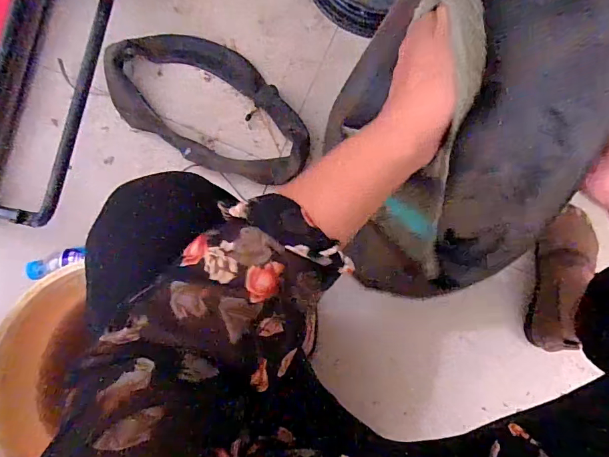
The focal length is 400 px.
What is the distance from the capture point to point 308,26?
0.786 meters

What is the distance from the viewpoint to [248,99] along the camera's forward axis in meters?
0.755

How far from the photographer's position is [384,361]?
0.805 metres

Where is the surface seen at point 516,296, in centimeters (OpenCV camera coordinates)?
(38.4, 12.4, 73.5)

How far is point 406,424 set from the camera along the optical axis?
0.770m

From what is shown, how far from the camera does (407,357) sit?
800mm

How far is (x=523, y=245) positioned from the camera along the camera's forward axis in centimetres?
29.9

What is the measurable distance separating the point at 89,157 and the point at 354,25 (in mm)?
561

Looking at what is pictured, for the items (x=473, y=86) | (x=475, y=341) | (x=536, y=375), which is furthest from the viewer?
(x=475, y=341)

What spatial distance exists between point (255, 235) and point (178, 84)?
0.617 meters

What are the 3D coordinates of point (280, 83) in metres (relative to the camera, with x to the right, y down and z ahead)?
(-0.047, -0.284, 0.781)

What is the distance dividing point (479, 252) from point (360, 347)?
540 mm

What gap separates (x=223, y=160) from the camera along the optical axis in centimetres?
74.1

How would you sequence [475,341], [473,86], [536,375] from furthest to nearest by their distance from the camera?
[475,341], [536,375], [473,86]

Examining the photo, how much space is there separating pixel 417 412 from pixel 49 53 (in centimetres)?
97.8

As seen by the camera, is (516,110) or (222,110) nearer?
(516,110)

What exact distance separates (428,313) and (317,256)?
625 millimetres

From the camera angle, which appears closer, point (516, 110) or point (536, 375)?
point (516, 110)

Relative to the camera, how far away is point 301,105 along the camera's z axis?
2.553ft

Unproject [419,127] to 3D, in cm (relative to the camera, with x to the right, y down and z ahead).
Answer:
(7.2, -6.4, 25.5)

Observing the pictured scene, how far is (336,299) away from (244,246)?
23.43 inches

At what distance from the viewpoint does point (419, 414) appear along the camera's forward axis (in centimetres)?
77.0

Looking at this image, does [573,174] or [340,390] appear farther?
[340,390]
